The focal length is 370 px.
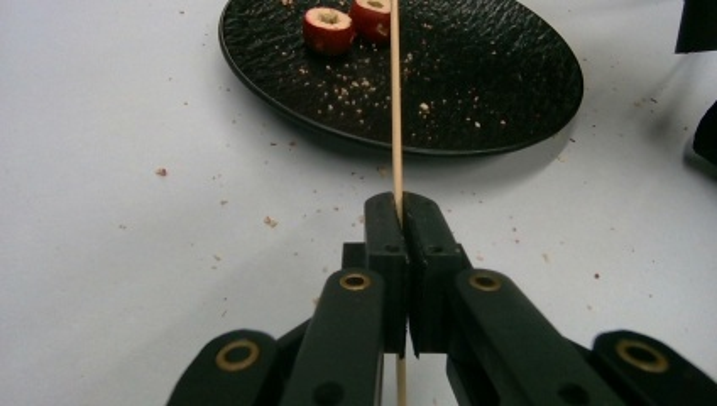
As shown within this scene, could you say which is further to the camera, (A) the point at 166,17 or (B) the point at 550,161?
(A) the point at 166,17

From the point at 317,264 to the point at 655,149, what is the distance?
0.21 meters

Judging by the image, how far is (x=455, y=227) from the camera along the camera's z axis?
15.8cm

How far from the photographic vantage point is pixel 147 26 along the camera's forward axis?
0.23 meters

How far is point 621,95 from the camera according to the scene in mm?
242

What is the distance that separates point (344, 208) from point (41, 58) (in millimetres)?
187

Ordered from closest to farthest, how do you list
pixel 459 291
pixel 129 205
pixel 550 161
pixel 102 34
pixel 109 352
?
pixel 459 291 → pixel 109 352 → pixel 129 205 → pixel 550 161 → pixel 102 34

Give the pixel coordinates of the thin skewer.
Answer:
(396, 102)

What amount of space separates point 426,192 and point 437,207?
75 millimetres

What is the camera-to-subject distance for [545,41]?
0.23 meters

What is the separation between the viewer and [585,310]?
0.14 meters

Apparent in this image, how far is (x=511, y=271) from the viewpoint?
14.8 centimetres

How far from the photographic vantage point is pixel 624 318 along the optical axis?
140 mm

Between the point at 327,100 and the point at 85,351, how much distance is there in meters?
0.14

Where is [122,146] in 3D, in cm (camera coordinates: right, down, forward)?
(-10.6, -2.5, 16.5)

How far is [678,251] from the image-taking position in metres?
0.16

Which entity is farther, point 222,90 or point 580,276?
point 222,90

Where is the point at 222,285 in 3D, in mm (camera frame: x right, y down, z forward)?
(-48, 29, 130)
